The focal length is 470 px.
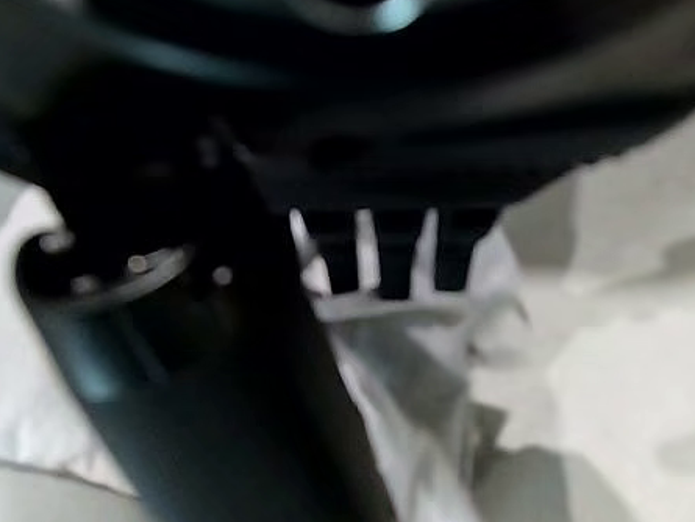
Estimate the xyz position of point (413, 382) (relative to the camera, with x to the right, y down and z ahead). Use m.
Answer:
(0.038, 0.070, 0.262)

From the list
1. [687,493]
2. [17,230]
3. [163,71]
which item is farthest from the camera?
[17,230]

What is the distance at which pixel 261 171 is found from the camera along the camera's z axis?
7.1 cm

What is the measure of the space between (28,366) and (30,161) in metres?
0.468

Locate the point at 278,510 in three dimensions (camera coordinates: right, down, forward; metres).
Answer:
(-0.011, 0.039, 0.071)

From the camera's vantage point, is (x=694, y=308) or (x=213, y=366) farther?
(x=694, y=308)

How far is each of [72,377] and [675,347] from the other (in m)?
0.311

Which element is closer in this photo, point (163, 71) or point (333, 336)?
point (163, 71)

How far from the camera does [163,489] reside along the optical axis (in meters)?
0.069

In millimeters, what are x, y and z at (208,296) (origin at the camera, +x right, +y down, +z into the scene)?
(-18, 5, 62)

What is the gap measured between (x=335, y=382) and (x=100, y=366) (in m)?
0.034

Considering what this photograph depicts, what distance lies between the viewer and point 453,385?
0.877ft

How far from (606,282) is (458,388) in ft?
0.485

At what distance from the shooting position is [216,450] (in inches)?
2.60

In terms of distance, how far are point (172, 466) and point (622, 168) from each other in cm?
42.1

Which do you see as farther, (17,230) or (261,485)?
(17,230)

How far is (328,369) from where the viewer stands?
7.5 cm

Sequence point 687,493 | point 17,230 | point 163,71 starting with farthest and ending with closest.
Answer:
1. point 17,230
2. point 687,493
3. point 163,71

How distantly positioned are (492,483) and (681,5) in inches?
11.99

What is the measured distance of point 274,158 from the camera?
68 mm

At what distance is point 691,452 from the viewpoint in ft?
0.779

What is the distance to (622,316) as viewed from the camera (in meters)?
0.302

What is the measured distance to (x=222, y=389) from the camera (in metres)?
0.063
